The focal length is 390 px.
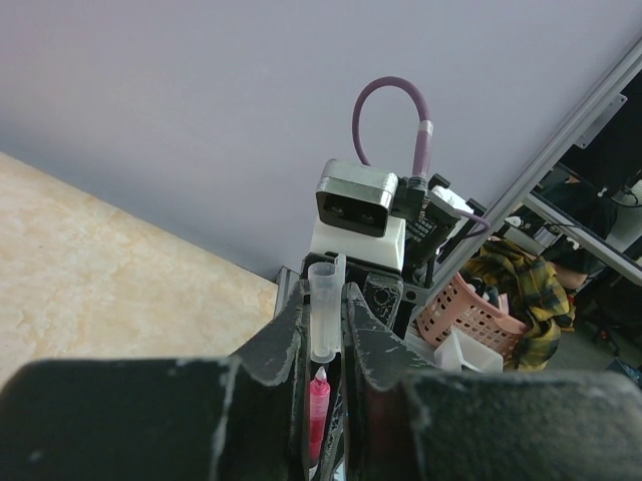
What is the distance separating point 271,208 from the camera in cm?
77.0

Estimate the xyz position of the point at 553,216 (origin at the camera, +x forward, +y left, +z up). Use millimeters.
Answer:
(878, -513, 54)

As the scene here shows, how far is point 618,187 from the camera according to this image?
831 millimetres

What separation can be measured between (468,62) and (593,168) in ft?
1.375

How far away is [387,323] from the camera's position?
22.2 cm

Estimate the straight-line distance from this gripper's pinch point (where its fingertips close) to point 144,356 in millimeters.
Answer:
439

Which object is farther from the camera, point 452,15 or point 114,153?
point 114,153

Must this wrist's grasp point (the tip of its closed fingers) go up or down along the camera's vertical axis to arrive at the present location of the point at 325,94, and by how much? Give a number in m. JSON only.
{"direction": "up", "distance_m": 0.271}

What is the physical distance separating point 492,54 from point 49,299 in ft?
2.467

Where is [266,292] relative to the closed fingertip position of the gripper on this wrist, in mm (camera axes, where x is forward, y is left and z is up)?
(597, 115, -78)

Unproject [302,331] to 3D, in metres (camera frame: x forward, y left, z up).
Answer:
(0.099, 0.006, -0.023)

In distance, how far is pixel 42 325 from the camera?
0.457 meters

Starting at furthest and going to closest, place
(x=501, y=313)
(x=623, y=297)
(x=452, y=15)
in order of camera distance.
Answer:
(x=623, y=297) > (x=501, y=313) > (x=452, y=15)

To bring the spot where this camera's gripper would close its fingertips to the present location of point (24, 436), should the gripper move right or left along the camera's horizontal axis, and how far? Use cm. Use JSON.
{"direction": "left", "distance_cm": 2.4}

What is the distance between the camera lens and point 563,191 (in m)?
0.925

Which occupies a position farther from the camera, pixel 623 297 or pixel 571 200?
pixel 623 297

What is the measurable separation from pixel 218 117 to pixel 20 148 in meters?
0.355

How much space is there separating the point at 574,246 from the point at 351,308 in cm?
101.9

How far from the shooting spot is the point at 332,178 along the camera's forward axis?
0.707 ft

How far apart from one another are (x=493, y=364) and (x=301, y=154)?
0.630 meters

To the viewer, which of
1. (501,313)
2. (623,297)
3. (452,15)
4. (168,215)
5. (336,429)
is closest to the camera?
(336,429)

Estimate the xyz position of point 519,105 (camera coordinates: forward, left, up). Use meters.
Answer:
(0.690, -0.342, 0.240)

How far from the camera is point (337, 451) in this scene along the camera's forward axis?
0.674 ft

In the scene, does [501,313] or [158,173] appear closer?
[158,173]

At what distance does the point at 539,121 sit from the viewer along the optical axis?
2.313ft

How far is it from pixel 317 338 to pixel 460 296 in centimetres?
79.0

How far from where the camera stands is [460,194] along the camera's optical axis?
768 millimetres
